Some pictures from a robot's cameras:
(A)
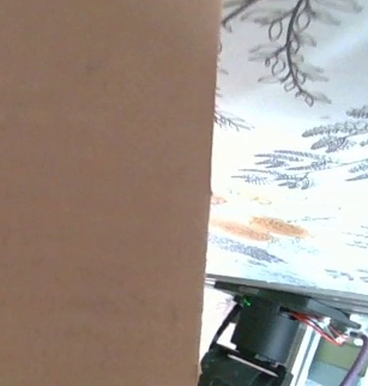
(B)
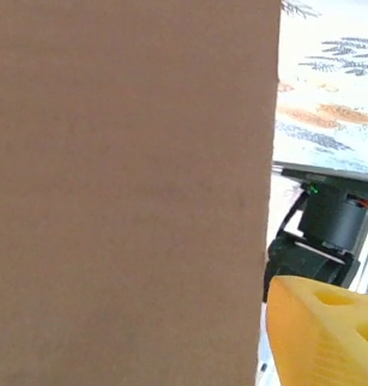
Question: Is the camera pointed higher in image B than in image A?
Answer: no

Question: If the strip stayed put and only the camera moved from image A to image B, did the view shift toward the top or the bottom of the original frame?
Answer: the bottom

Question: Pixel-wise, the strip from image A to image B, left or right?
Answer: right

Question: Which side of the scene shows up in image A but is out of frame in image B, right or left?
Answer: right

